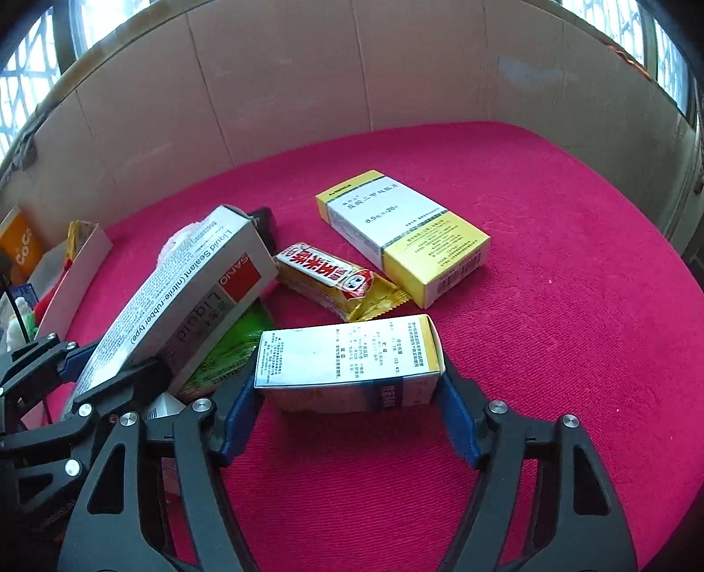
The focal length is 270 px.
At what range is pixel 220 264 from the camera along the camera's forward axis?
0.113 metres

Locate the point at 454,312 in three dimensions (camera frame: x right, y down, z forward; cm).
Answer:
(5.8, 1.3, 14.0)

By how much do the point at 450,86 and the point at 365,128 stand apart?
146 millimetres

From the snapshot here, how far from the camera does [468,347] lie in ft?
0.412

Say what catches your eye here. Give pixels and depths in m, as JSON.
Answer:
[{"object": "green packet", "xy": [233, 348], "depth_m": 0.130}, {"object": "sealant box", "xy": [185, 299], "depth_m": 0.105}, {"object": "snack bar wrapper", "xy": [335, 277], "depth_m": 0.137}]

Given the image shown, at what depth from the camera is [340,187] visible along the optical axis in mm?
197

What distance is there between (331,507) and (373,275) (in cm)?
11.2

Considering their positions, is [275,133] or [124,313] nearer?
[124,313]

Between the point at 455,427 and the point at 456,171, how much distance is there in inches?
9.25

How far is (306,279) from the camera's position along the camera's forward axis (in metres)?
0.145

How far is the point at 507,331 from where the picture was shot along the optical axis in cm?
12.7

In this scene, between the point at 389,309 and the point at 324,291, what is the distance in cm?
3.4

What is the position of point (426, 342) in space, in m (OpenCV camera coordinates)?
(0.028, 0.019, 0.092)

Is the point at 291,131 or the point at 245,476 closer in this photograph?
the point at 245,476

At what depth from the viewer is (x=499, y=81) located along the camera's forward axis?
0.927 feet

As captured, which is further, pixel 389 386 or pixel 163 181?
pixel 163 181

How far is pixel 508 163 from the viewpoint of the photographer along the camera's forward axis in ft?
0.791

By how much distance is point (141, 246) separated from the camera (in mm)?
248
